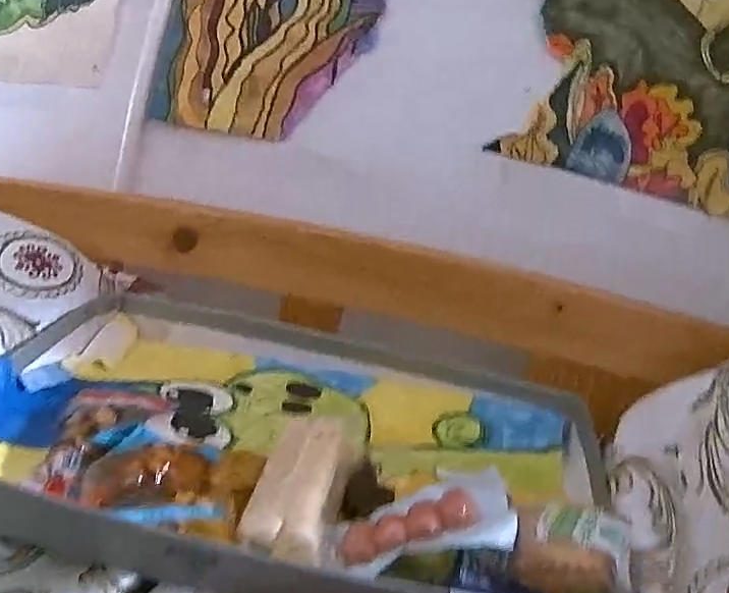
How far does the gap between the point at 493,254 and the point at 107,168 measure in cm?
34.4

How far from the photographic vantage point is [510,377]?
523 mm

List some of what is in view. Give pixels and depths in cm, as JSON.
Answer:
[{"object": "pale oblong wafer-like bar", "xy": [297, 491], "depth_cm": 34.1}, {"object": "small green-labelled packet", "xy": [572, 542], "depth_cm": 29.5}, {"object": "shallow grey rectangular tray", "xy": [282, 568], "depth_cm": 29.3}]

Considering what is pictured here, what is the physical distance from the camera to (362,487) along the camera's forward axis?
398mm

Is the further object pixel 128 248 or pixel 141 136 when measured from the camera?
pixel 141 136

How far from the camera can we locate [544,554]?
29.4 cm

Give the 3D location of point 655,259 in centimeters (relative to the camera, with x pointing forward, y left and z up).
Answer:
(59.5, -23.7, 3.6)

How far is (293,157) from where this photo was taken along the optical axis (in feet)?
2.07

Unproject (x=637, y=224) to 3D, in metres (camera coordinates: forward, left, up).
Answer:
(0.595, -0.221, 0.064)

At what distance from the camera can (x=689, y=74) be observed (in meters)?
0.58

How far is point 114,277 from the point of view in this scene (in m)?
0.57

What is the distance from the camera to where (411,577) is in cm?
30.4

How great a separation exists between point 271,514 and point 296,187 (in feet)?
1.19

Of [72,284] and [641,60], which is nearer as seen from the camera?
[72,284]

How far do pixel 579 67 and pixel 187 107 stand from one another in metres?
0.33

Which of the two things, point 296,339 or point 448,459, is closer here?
point 448,459

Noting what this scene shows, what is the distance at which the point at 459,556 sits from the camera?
305 millimetres

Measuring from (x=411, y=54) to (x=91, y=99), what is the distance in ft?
0.94
